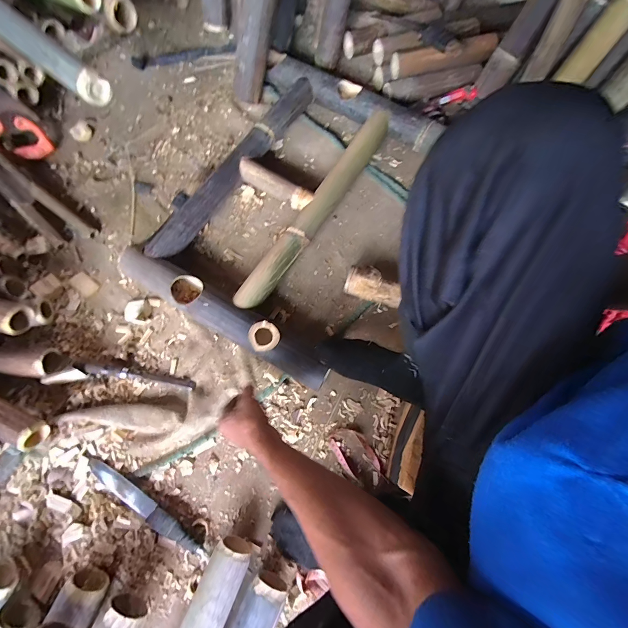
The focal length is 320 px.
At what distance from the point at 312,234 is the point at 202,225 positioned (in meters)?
0.250

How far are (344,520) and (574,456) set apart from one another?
208 millimetres

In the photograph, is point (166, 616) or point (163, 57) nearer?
point (166, 616)

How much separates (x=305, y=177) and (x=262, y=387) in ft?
1.746

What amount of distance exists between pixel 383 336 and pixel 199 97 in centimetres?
81.4

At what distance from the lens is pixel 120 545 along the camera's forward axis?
561mm

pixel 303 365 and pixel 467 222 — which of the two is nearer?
pixel 467 222

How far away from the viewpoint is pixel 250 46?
74.4 cm

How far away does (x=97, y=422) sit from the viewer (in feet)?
2.003

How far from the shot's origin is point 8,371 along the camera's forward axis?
1.930ft

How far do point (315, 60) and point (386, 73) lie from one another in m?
0.208

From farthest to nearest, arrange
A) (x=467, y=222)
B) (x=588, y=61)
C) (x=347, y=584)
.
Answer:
(x=588, y=61) → (x=347, y=584) → (x=467, y=222)

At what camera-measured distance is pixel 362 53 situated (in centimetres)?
87.4

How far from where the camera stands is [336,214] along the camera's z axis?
30.59 inches

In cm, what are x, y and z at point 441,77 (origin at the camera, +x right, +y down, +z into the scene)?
(32.6, -60.6, 82.7)

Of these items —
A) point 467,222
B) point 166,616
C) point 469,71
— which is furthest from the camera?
point 469,71

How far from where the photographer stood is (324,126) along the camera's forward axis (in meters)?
0.857

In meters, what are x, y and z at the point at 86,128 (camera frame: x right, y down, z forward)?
(-0.596, -0.486, 0.846)

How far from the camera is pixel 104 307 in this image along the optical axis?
70.9 centimetres

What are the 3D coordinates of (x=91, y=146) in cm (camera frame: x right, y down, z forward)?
(-57.9, -43.7, 84.0)

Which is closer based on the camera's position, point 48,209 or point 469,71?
point 48,209

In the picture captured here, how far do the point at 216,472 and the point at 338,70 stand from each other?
3.519 ft

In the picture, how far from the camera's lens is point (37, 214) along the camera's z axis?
2.429 ft
